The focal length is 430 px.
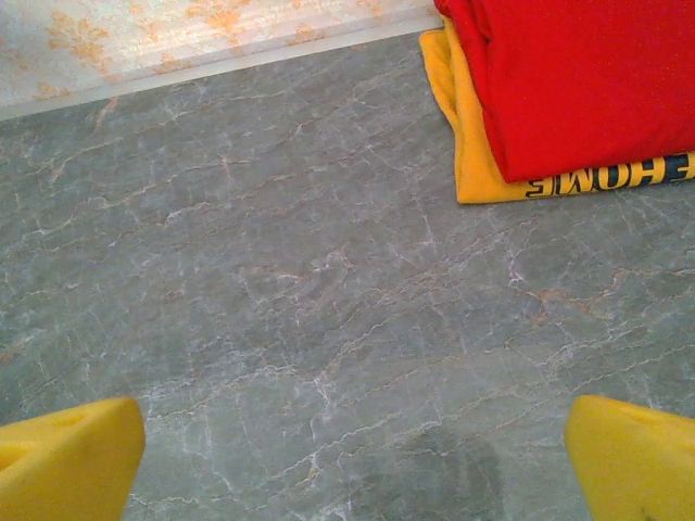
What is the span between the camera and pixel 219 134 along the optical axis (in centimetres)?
36.9

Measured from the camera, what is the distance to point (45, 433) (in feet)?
0.240

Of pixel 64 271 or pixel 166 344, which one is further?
pixel 64 271

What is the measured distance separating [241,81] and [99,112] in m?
0.146

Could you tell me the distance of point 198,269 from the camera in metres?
0.315

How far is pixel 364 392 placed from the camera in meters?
0.260

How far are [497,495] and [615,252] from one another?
6.47 inches

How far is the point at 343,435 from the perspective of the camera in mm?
251

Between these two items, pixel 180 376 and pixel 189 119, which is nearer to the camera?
pixel 180 376

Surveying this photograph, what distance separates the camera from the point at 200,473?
25.6 centimetres

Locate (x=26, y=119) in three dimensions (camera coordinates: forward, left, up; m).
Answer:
(0.422, 0.326, 0.138)

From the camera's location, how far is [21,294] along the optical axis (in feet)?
1.096

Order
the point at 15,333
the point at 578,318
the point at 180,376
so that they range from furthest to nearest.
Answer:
the point at 15,333 > the point at 180,376 > the point at 578,318

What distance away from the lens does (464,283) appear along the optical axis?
0.908 ft

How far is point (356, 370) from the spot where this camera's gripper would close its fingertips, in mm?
176

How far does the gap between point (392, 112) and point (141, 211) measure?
0.221 metres

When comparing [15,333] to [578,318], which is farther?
[15,333]

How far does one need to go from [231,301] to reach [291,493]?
13.0cm

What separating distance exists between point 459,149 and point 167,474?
0.290 meters

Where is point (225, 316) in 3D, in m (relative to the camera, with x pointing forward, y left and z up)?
(0.297, 0.089, -0.042)

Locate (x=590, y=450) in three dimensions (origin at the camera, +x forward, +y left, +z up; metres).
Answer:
(0.085, -0.048, -0.039)

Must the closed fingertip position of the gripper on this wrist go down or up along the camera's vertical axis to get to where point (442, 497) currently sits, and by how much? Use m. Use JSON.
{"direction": "down", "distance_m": 0.096}

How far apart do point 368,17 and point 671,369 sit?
0.374 m

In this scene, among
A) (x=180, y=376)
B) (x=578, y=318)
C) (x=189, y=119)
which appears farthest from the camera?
(x=189, y=119)

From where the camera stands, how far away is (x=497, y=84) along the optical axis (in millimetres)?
296

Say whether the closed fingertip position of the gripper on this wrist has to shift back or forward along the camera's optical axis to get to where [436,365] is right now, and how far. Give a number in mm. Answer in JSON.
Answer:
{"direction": "forward", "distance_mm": 166}

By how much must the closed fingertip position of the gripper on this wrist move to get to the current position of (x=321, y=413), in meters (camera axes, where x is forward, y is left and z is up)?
(0.165, 0.019, -0.060)
